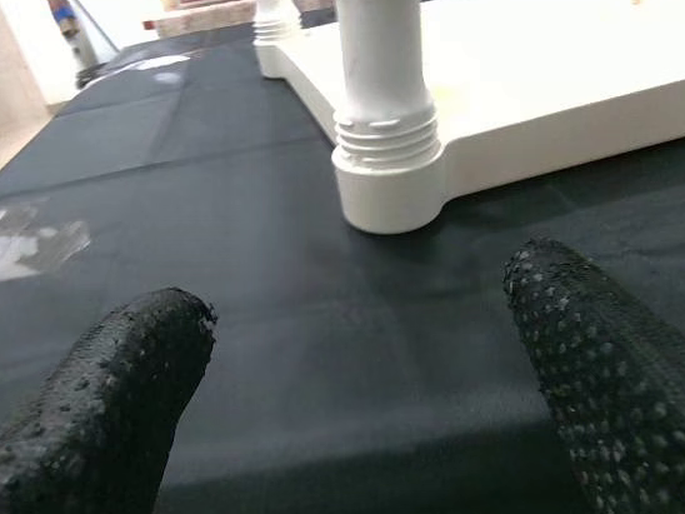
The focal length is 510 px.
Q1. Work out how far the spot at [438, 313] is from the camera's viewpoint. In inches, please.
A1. 7.7

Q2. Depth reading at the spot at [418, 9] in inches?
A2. 8.2

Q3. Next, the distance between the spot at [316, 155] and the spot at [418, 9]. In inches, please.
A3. 5.8

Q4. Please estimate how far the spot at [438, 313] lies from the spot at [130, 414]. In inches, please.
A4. 5.7

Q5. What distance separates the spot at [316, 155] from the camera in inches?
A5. 13.5

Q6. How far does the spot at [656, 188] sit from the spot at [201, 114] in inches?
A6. 14.5

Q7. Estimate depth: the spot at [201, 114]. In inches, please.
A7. 18.3

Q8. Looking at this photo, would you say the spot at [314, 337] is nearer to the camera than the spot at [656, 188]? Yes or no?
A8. Yes.

